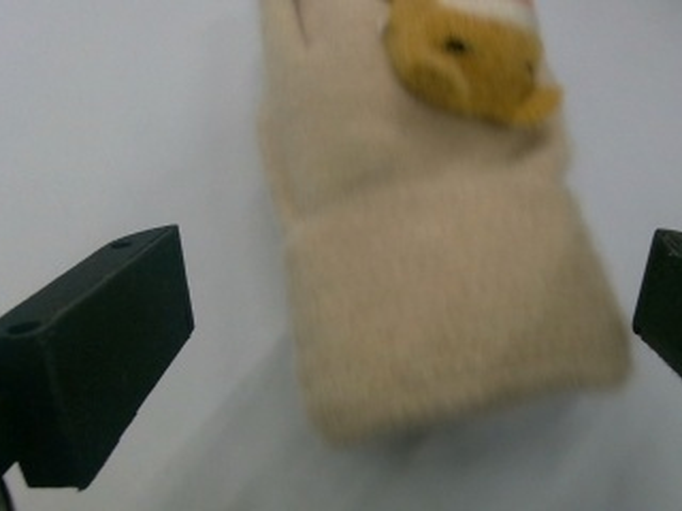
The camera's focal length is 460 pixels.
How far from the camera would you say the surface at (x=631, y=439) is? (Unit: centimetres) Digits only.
12
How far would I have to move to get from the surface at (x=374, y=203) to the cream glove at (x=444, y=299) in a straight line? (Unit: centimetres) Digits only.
3
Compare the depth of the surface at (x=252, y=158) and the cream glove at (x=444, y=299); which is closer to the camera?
cream glove at (x=444, y=299)
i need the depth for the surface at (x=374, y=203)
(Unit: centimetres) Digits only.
11
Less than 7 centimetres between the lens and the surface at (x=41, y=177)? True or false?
false
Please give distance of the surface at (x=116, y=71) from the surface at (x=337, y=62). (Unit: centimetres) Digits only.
11
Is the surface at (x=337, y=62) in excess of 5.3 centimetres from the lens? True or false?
true
